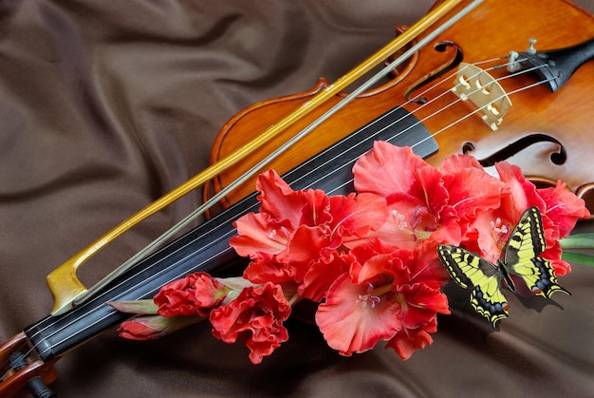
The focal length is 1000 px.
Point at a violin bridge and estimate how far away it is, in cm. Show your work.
Location: (482, 93)
Edge pixels: (458, 66), (502, 121)
Span in pixels = sqrt((502 - 458)^2 + (121 - 66)^2) = 70 px
Real span: about 4.8 cm
Depth = focal length * real span / span in pixels = 1000 * 4.8 / 70 = 68.6 cm
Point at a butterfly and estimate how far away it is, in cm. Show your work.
Location: (504, 268)
Edge pixels: (461, 286), (546, 247)
Span in pixels = sqrt((546 - 461)^2 + (286 - 247)^2) = 94 px
Real span: about 5.0 cm
Depth = focal length * real span / span in pixels = 1000 * 5.0 / 94 = 53.2 cm
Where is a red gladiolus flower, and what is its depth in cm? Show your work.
Location: (304, 234)
Edge pixels: (235, 249), (385, 215)
Span in pixels = sqrt((385 - 235)^2 + (249 - 215)^2) = 154 px
Real span: about 8.6 cm
Depth = focal length * real span / span in pixels = 1000 * 8.6 / 154 = 55.8 cm
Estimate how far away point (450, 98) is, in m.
0.713
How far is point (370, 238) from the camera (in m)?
0.568
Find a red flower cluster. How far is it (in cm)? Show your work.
Location: (367, 252)
Edge pixels: (158, 312), (572, 195)
Span in pixels = sqrt((572 - 158)^2 + (312 - 195)^2) = 430 px
Real span: about 24.1 cm
Depth = focal length * real span / span in pixels = 1000 * 24.1 / 430 = 56.0 cm
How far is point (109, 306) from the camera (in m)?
0.586
